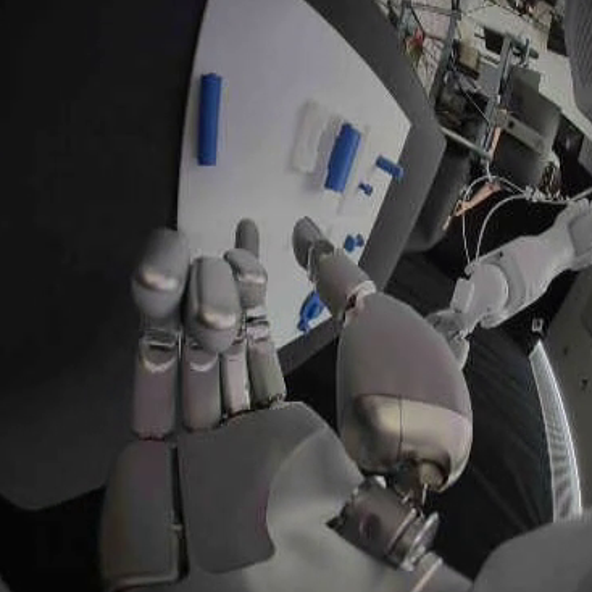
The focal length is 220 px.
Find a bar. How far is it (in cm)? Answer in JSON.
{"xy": [210, 120], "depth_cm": 12.1}
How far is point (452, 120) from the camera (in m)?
0.969
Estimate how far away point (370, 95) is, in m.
0.225
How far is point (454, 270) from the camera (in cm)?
274.2
